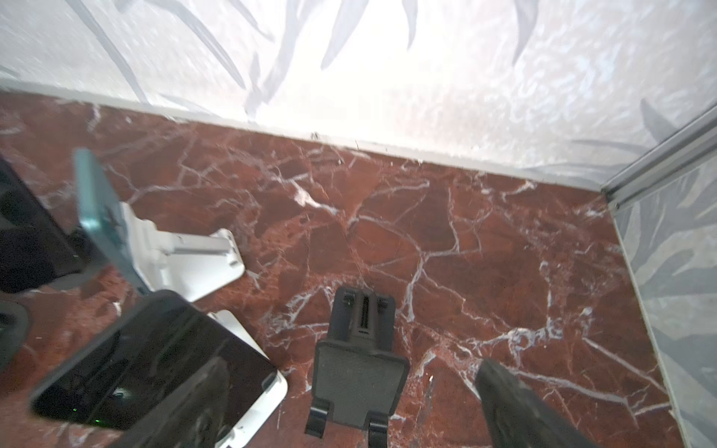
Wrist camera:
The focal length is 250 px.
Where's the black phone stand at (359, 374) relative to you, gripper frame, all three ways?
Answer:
It needs 6 mm to the right, 88 mm down and 59 mm forward.
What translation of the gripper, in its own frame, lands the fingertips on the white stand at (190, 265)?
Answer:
The TCP reaches the white stand at (190, 265) after a tool-frame translation of 190 mm to the left, 83 mm down and 182 mm forward.
